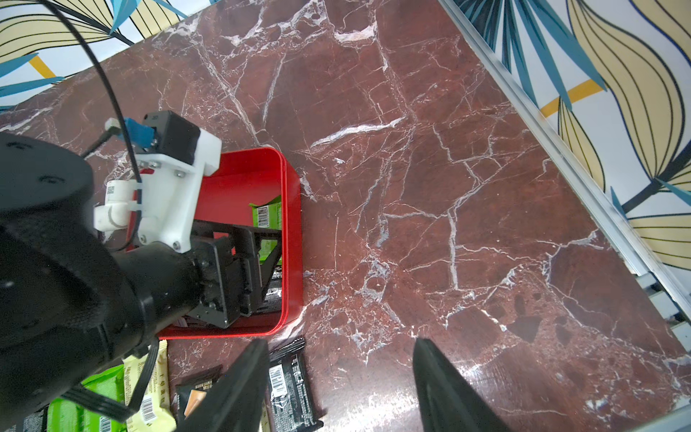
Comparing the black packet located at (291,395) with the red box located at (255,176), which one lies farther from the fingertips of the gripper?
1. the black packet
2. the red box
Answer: 2. the red box
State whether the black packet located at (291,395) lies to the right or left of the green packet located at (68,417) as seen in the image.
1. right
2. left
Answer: 1. right
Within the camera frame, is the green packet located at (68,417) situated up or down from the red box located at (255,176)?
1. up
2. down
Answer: 2. down
